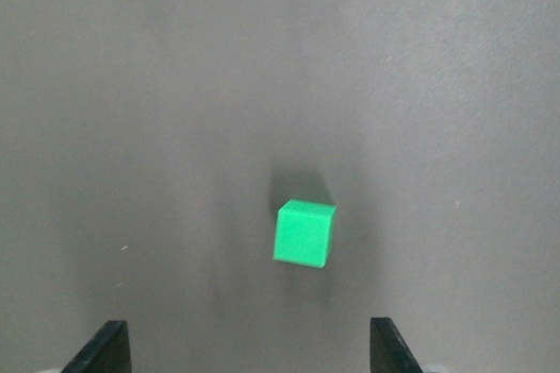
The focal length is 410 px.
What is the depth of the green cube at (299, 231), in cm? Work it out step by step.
Actual size ≈ 3.8 cm
Endpoints: (276, 229), (332, 236)
Size in the image = sqrt((332 - 276)^2 + (236 - 229)^2) = 56 px
Depth = focal length * actual size / size in the image = 410 * 3.8 / 56 = 27.8 cm
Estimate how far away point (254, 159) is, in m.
0.309
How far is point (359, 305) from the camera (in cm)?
30.8
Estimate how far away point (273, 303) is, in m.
0.324
